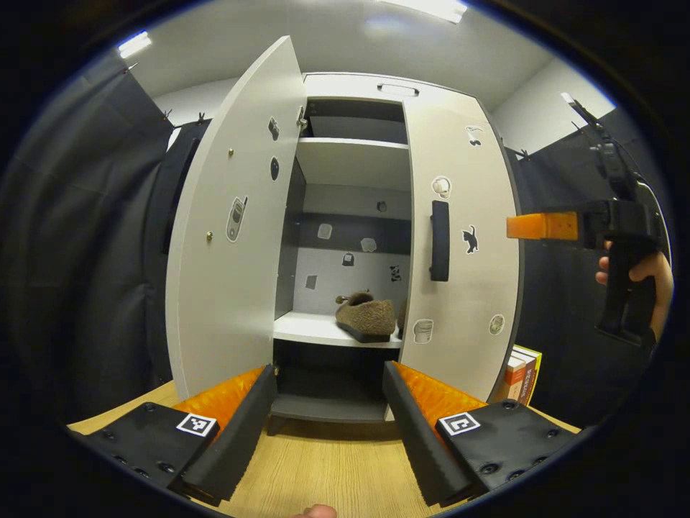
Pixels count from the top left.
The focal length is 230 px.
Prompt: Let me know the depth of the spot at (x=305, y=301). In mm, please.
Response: 708 millimeters

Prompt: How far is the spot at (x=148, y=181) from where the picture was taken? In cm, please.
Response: 66.3 centimeters

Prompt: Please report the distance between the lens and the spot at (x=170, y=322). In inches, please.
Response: 5.3 inches

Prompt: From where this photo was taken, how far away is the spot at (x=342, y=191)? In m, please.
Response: 0.736 meters

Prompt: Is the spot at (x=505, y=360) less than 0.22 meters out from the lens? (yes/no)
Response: no

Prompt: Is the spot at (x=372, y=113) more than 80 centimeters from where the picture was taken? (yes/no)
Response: no

